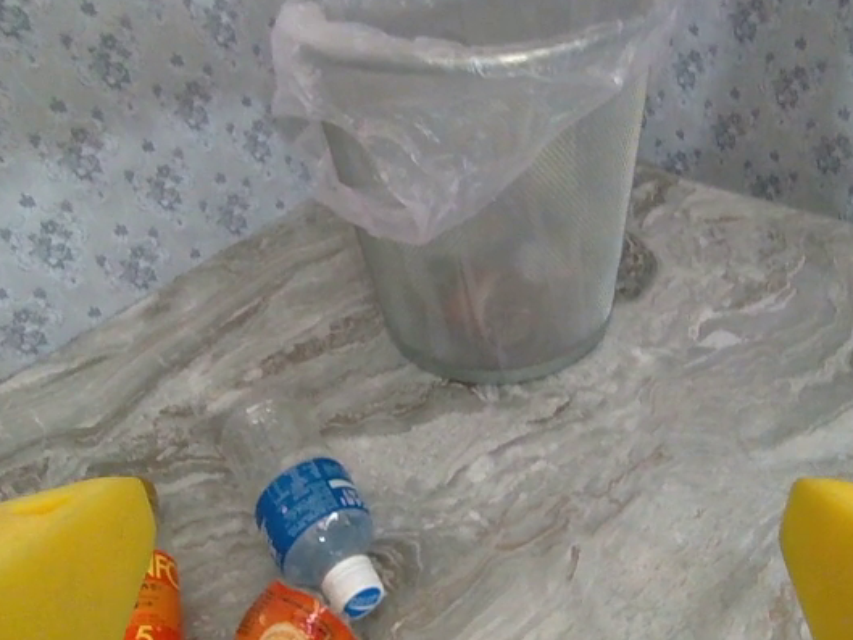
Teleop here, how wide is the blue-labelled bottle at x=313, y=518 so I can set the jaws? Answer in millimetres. About 60 mm.
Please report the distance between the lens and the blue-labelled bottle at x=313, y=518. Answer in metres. About 0.370 m.
